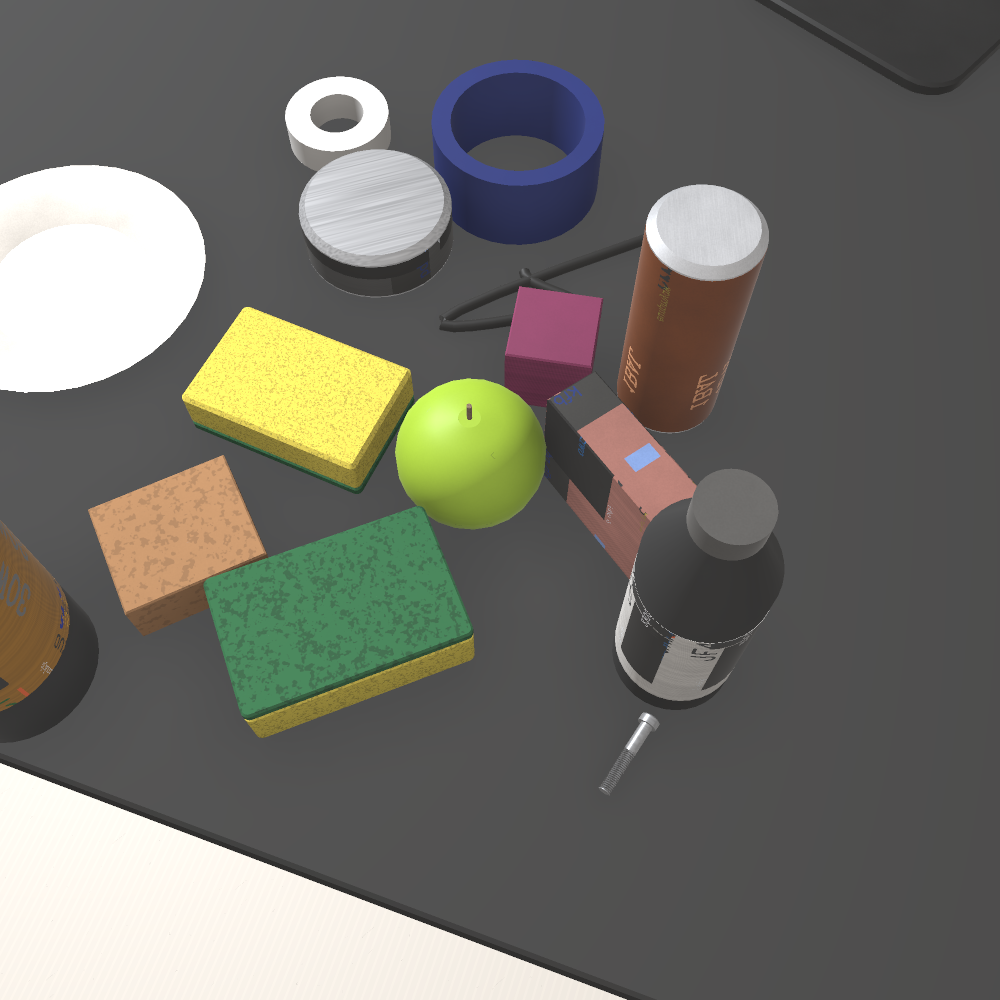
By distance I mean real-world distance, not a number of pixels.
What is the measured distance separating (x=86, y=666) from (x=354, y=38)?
443 mm

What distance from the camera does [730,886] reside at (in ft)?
1.527

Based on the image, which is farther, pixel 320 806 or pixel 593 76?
pixel 593 76

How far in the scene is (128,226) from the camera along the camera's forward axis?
62.4 cm

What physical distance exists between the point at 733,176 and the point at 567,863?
0.414 m

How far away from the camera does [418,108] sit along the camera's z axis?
677mm

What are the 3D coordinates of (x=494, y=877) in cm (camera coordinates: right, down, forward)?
(-0.2, 16.4, 46.7)

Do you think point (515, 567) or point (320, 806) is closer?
point (320, 806)

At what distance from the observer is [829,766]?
489mm

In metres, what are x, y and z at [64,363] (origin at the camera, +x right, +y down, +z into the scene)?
(-0.232, -0.073, 0.575)

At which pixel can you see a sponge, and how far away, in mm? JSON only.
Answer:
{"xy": [339, 621], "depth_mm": 482}

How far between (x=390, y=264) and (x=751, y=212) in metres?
0.204

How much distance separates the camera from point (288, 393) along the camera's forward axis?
545 millimetres

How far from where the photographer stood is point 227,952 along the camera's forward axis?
1284mm

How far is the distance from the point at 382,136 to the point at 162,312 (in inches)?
6.79

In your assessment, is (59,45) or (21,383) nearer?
(21,383)

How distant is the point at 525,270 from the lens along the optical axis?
0.610 meters

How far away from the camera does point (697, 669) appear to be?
447 millimetres
